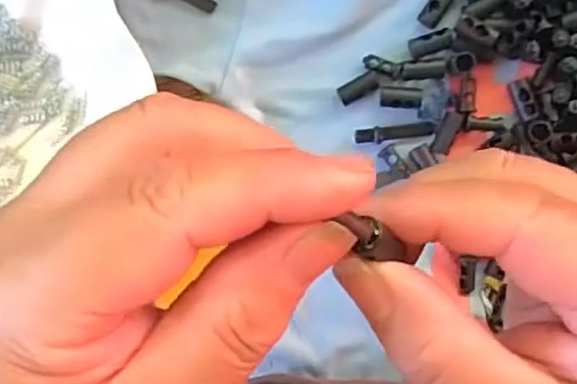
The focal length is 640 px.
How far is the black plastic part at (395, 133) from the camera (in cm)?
28.1
